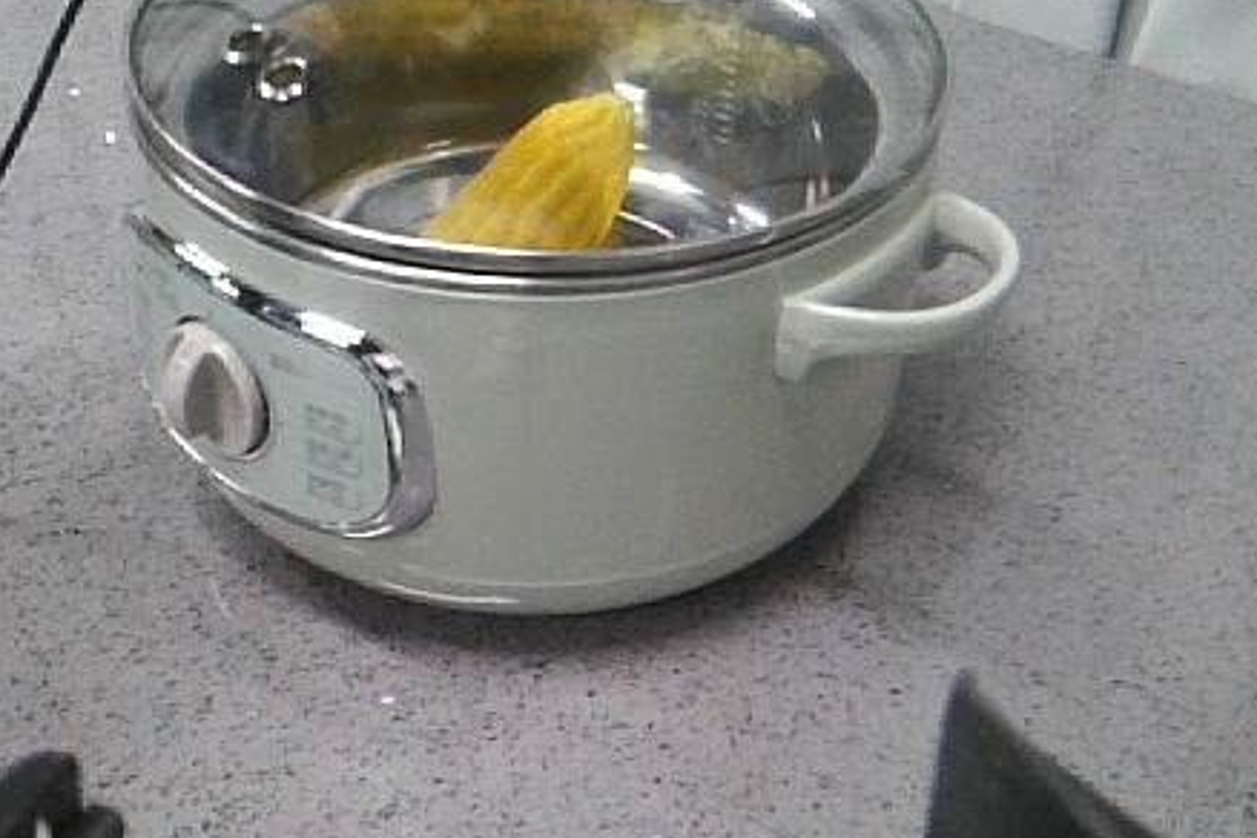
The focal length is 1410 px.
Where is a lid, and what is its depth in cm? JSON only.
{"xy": [319, 81], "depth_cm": 49.0}
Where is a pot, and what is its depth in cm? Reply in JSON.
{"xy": [469, 426], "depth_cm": 35.7}
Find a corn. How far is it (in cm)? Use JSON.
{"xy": [549, 190], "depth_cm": 44.4}
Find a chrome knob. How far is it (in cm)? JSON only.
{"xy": [213, 397], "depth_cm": 37.9}
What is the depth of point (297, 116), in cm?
48.8
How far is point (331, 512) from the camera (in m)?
0.382
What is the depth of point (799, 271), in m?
0.349
